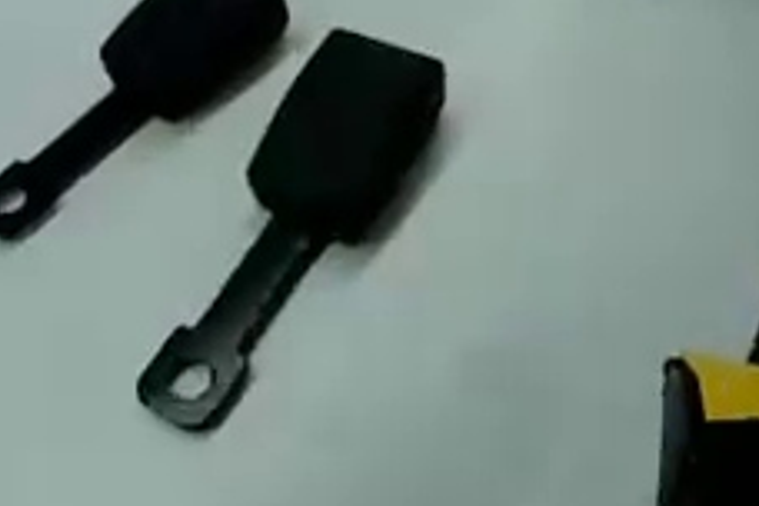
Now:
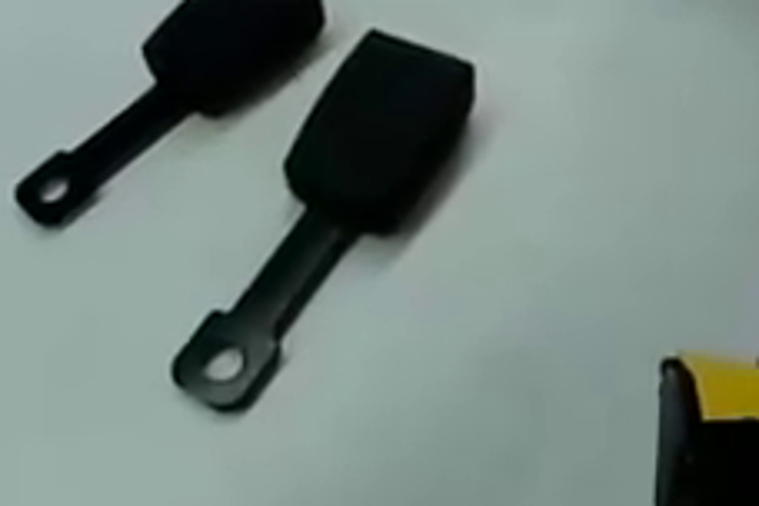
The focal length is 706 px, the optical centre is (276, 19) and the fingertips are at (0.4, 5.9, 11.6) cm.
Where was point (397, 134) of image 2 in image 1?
[364, 136]
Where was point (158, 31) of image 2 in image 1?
[116, 33]
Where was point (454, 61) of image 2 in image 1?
[422, 59]
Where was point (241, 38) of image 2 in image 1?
[201, 39]
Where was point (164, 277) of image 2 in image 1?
[127, 292]
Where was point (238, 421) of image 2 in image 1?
[207, 439]
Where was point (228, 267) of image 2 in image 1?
[192, 280]
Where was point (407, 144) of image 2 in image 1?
[375, 147]
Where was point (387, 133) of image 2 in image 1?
[353, 136]
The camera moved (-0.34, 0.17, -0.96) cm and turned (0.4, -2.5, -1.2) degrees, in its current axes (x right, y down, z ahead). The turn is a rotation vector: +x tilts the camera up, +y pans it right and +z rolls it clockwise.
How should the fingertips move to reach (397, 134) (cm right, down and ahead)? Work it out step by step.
In image 1: (364, 136)
Lens distortion: too large to triangulate
Depth by eye ~ 24.4 cm
Right of the camera ~ 4.3 cm
Down from the camera ~ 4.1 cm
From the fingertips = (right, down, depth) - fingertips = (4.3, 4.1, 24.4) - (0.4, 5.9, 11.6) = (3.9, -1.8, 12.8) cm
Would closing now pinch that exact spot? no
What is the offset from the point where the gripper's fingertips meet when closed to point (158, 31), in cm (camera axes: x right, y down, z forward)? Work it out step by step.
In image 1: (116, 33)
Lens distortion: too large to triangulate
Depth by eye ~ 30.4 cm
Right of the camera = (x - centre x) * depth / focal length = (158 - 276) * 30.4 / 706 = -5.1 cm
Down from the camera = (y - centre y) * depth / focal length = (31 - 19) * 30.4 / 706 = 0.5 cm
From the fingertips = (right, down, depth) - fingertips = (-5.1, 0.5, 30.4) - (0.4, 5.9, 11.6) = (-5.5, -5.4, 18.8) cm
Would closing now pinch that exact spot? no
